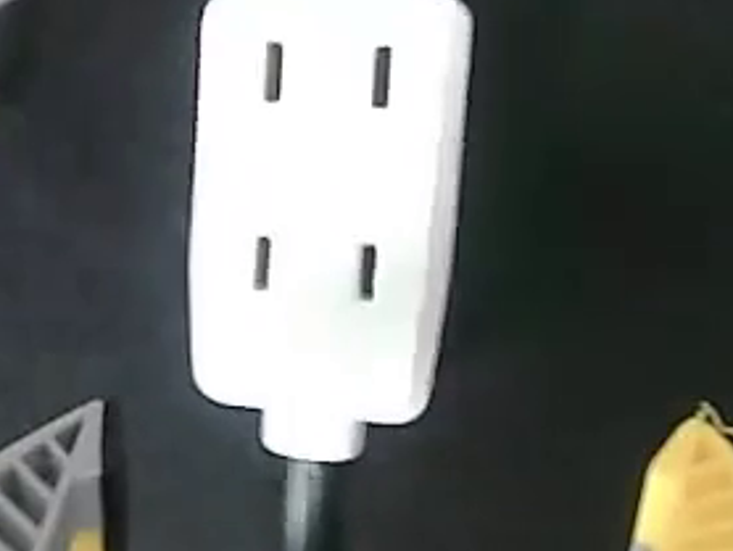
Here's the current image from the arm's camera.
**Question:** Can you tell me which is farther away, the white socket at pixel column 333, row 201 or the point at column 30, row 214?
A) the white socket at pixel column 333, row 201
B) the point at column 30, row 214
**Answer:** B

